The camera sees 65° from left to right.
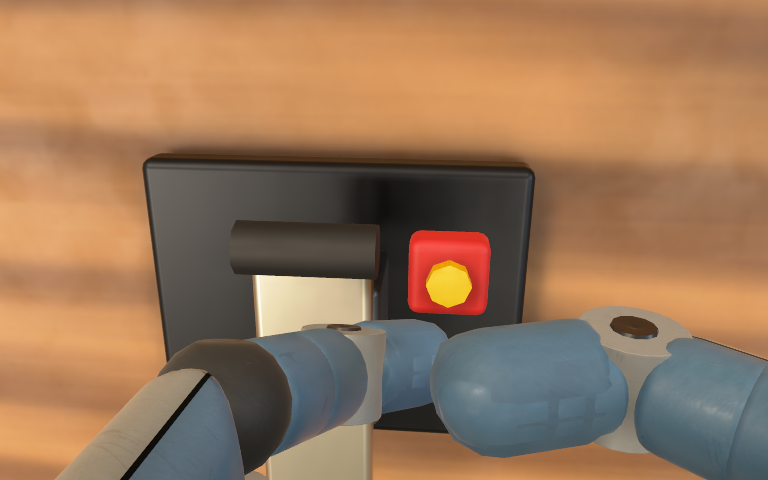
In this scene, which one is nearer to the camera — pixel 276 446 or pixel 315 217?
pixel 276 446

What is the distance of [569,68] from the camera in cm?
20.7

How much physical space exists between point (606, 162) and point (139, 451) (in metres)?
0.193

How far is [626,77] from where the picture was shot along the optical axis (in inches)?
8.14

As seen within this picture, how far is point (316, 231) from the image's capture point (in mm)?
166

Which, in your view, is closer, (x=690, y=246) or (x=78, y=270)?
(x=690, y=246)

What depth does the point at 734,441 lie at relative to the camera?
0.075 metres

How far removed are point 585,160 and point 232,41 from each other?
132 mm

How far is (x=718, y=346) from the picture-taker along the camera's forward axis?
0.279ft

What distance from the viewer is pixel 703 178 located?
0.707 ft

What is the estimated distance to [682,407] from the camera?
79 millimetres

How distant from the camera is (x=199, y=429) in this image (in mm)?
66

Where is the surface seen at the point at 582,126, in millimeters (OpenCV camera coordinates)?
(70, -40, 213)

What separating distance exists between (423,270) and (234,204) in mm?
86

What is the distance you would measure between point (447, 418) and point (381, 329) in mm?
36

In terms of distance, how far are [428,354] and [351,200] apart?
101 mm

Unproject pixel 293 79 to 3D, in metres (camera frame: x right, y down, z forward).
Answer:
(-0.032, -0.057, 0.216)

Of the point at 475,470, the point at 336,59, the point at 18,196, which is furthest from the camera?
the point at 475,470

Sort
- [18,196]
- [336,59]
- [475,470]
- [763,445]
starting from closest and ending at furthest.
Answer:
[763,445], [336,59], [18,196], [475,470]

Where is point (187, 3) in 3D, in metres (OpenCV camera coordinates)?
(-0.068, -0.082, 0.211)

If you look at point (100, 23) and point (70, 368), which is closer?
point (100, 23)

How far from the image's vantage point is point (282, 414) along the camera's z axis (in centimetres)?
8.1

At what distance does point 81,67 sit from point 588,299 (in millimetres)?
208
